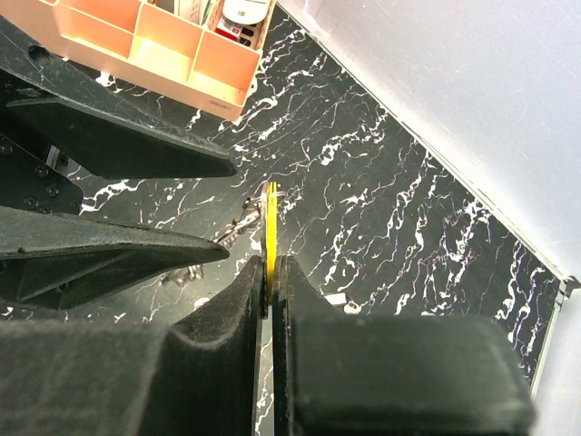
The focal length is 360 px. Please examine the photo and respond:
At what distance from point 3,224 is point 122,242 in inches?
1.32

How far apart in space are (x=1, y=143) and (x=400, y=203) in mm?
582

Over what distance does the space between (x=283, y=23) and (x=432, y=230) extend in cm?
46.6

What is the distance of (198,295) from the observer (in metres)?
0.456

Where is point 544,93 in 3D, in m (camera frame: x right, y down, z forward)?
(0.394, -0.200, 0.550)

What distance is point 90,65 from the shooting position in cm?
49.0

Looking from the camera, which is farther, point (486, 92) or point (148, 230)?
point (486, 92)

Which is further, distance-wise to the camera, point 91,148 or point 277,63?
point 277,63

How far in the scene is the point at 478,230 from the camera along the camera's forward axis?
68.3 cm

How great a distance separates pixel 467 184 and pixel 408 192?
0.510 feet

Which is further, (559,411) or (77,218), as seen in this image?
(559,411)

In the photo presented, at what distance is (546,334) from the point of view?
0.667m

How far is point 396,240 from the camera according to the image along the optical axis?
602 mm

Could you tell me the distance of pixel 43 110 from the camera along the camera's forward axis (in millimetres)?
128

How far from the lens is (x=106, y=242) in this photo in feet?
0.399

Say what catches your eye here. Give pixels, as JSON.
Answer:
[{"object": "yellow key", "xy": [270, 216]}]

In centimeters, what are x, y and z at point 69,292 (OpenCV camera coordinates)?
(-9.6, 3.1, 15.2)

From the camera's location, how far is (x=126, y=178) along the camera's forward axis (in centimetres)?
17.3
